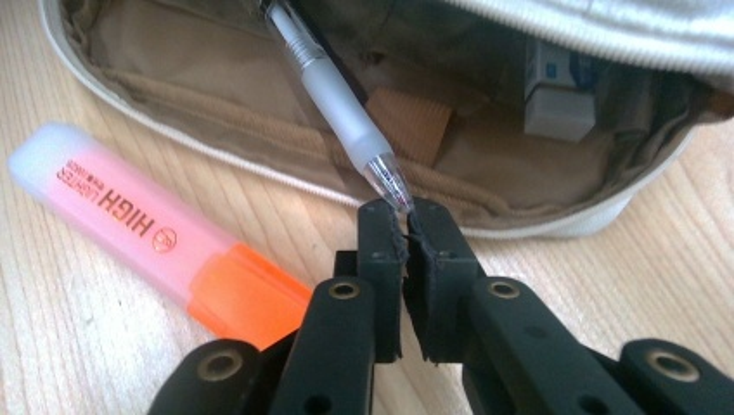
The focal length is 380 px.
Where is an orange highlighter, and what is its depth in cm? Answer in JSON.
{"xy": [130, 229], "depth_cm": 10.9}
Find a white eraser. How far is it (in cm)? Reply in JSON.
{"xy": [558, 95], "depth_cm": 11.1}
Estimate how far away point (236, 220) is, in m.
0.123
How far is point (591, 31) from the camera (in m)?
0.061
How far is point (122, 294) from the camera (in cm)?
11.6
